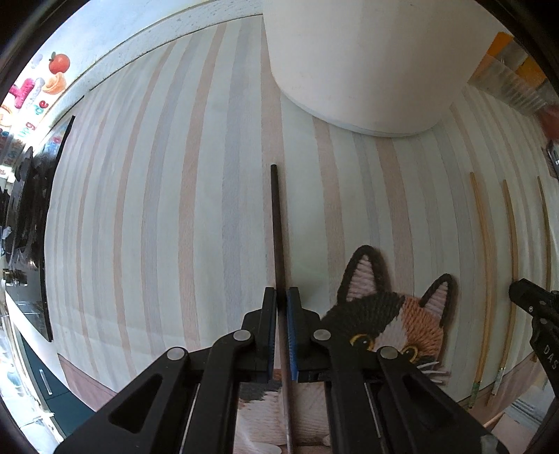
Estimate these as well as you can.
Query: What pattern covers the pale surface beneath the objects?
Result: It has stripes in muted brown and grey tones.
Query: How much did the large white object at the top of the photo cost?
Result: The price of the white object cannot be determined from the photo.
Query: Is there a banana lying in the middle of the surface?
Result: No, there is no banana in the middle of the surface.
Query: Which is the far one, the spot at (455, 175) or the spot at (222, 94)?
Result: The spot at (222, 94)
Query: Could you estimate how far the spot at (280, 99) is from the camera?
Result: 14.5 cm
Query: Does the spot at (342, 410) or the spot @ (277, 231) sit farther from the camera?
Result: The spot @ (277, 231)
Query: Estimate the distance between the camera and the spot at (353, 269).
Result: 12.6 cm
